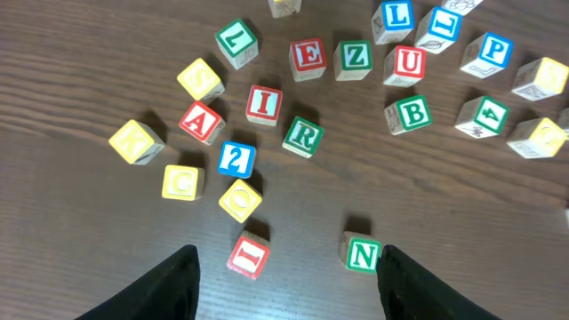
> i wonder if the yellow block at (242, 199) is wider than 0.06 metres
no
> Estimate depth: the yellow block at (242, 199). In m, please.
0.265
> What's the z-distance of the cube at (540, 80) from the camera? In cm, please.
28.7
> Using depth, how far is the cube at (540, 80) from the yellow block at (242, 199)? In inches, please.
12.5
